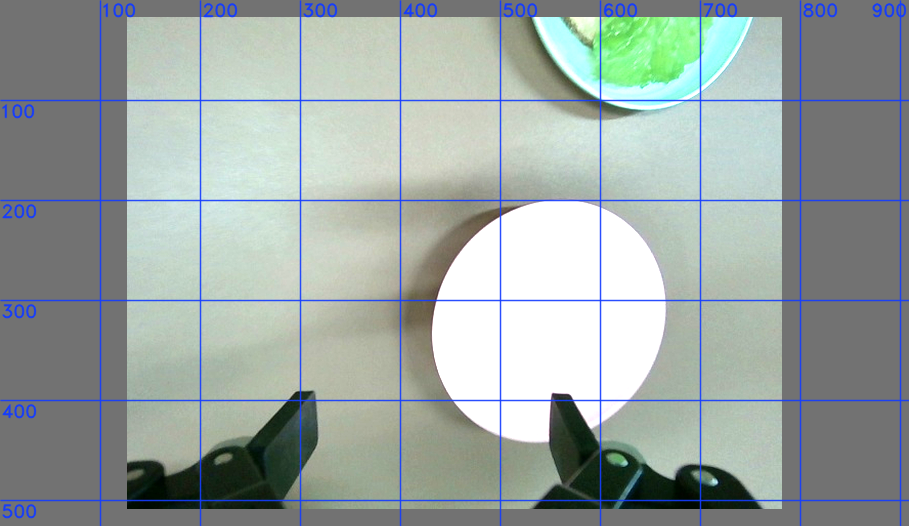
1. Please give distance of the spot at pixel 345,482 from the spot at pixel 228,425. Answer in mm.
102
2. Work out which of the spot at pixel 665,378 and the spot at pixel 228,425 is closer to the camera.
spot at pixel 228,425
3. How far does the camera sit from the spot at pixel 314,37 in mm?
265
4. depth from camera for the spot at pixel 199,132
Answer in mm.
258
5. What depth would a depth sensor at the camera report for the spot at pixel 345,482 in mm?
323
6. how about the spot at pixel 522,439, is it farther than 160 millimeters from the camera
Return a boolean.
true
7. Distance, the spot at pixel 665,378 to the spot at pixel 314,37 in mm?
420
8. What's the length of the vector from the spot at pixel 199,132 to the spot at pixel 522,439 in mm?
326
